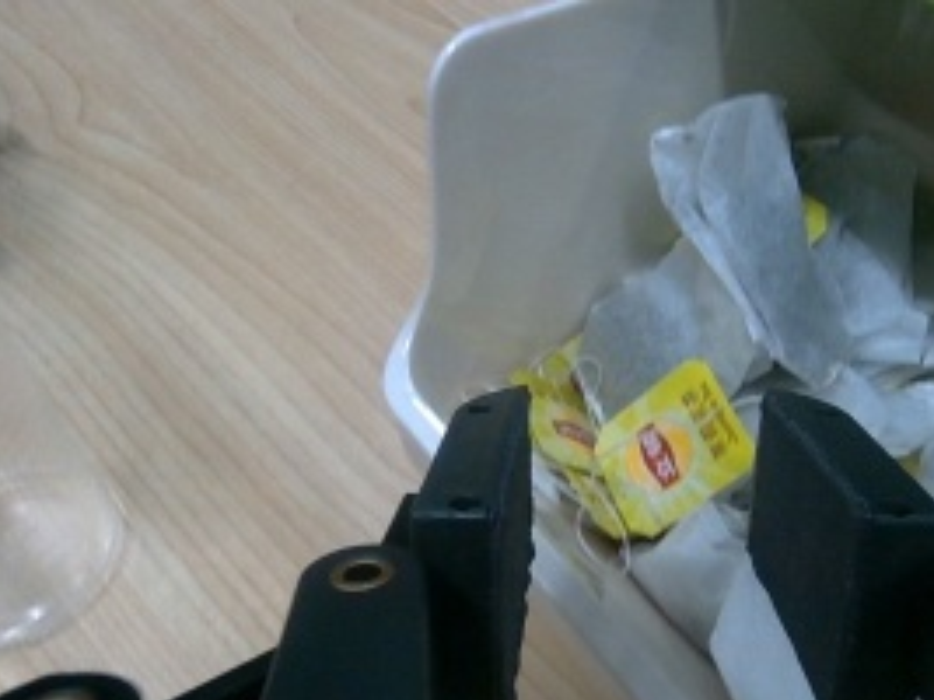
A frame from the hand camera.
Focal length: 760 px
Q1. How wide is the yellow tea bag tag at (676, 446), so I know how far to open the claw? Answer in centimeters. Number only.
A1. 3.0

